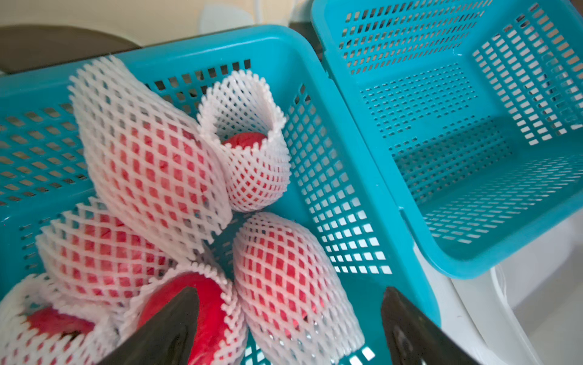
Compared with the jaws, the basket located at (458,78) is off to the right.
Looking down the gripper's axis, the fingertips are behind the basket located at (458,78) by 13 inches.
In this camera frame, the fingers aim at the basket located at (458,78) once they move up.
